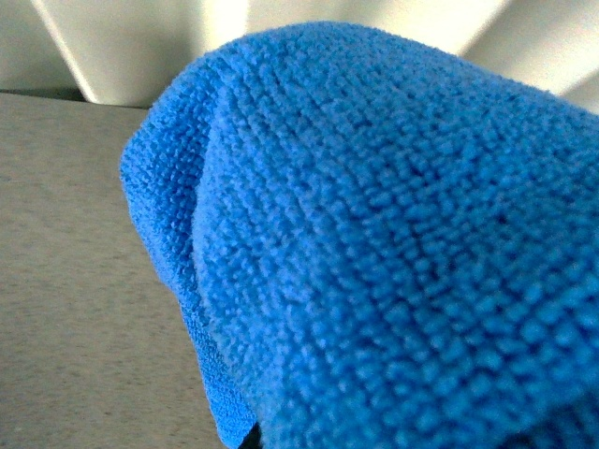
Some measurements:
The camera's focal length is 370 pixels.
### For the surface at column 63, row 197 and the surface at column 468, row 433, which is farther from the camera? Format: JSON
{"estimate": "surface at column 63, row 197"}

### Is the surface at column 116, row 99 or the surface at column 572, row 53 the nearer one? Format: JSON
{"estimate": "surface at column 572, row 53"}

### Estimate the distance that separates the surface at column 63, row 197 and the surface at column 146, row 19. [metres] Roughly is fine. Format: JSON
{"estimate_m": 0.21}

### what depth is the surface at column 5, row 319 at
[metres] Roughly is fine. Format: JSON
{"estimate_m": 0.36}

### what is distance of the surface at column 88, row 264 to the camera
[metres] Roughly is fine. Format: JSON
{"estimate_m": 0.39}

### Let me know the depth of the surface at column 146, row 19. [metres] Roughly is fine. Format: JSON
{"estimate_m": 0.36}

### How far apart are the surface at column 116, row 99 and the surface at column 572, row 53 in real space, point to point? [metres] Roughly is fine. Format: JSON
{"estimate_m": 0.48}

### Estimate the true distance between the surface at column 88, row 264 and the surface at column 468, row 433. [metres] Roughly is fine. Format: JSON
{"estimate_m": 0.42}

